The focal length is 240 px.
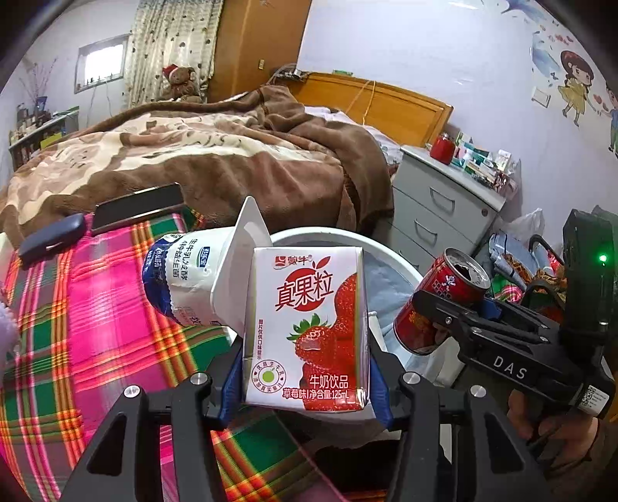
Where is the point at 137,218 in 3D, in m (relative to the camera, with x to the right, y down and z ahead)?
(-0.231, -0.073, 0.259)

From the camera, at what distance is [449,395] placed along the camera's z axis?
6.7 centimetres

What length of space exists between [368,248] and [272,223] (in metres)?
0.34

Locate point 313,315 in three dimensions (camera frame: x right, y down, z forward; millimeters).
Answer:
(2, 17, 90)

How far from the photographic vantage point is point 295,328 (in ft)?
0.29

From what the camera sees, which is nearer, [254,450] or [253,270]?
[253,270]

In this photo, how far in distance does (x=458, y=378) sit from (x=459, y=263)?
799mm

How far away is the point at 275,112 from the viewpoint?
1.02 m

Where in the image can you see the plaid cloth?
[89, 309]

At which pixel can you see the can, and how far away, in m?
[442, 277], 0.146 m

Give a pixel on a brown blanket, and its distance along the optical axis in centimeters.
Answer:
[217,155], 52.6 centimeters

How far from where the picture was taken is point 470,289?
13.4cm

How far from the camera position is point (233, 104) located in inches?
43.88

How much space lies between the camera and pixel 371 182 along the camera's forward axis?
2.301 feet

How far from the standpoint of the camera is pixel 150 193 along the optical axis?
0.972 feet

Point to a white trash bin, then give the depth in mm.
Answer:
(398, 262), 293 mm

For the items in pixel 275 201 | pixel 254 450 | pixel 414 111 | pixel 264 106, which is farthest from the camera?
pixel 264 106

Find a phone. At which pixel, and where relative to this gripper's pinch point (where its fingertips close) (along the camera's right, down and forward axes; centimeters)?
(134, 207), offset (-24.8, -12.7, 13.8)

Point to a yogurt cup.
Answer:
(193, 278)

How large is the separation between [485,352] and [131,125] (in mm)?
1464

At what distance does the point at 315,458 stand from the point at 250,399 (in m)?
0.10

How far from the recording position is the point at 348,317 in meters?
0.09

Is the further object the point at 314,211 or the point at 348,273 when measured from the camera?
the point at 314,211
